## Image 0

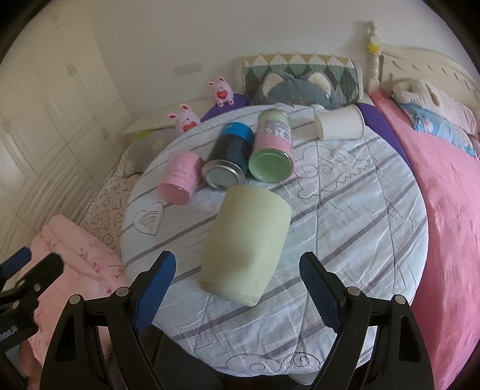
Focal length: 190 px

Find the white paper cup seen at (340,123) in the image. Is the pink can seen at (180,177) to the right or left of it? left
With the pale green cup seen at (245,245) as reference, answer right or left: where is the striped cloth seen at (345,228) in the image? right
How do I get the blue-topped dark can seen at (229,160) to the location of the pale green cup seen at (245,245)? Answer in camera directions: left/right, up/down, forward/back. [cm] right 1.6 cm; down 9.3 cm; back 8.7 cm
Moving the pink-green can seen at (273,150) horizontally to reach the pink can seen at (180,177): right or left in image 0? left
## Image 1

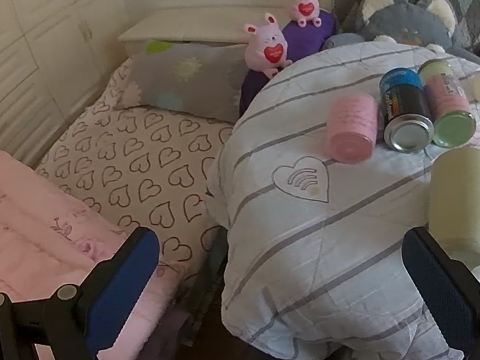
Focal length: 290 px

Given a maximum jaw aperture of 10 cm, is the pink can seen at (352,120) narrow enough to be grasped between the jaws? yes
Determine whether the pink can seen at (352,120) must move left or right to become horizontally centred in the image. left
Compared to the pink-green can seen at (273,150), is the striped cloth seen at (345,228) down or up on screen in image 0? down
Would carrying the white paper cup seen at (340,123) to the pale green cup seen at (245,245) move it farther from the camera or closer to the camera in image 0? closer
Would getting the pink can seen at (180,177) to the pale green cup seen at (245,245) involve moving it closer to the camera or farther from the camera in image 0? closer
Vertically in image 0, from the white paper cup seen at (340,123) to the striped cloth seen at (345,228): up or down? down
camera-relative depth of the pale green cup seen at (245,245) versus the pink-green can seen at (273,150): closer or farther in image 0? closer
